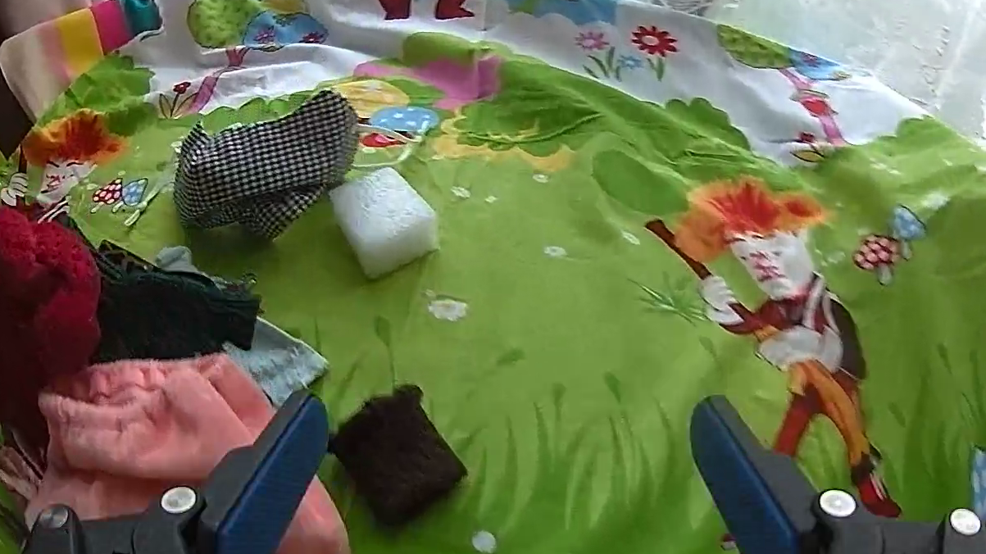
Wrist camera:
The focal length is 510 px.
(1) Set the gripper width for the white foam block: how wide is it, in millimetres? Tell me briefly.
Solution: I'd put it at 50 millimetres.
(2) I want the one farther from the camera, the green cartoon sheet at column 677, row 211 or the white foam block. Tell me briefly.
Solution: I'd go with the green cartoon sheet.
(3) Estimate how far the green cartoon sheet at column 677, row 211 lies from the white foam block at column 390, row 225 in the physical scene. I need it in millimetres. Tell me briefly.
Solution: Estimated: 187 millimetres.
